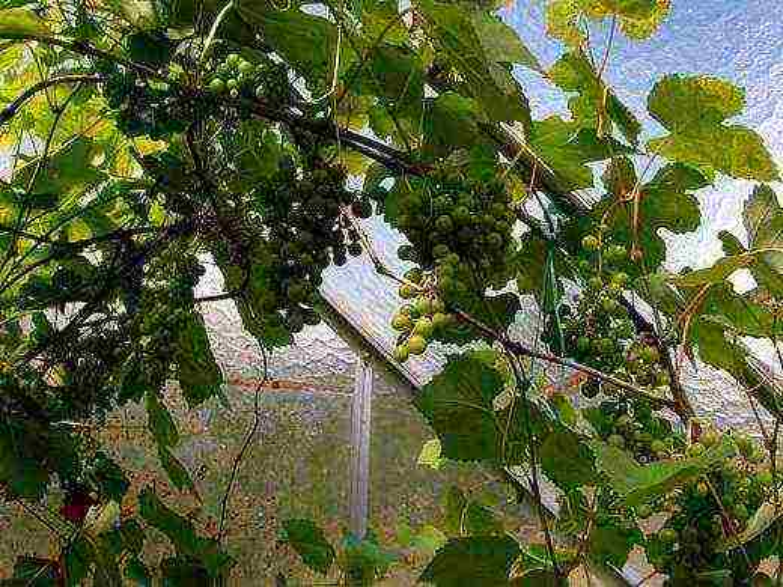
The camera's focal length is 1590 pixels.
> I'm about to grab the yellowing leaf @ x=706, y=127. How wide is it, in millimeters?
97
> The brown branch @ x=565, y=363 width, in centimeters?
0.7
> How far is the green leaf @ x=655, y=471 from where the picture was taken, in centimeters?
141.6
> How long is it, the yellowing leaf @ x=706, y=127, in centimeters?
16.1
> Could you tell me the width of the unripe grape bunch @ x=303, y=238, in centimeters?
10.3
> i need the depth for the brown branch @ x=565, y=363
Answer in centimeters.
162.5
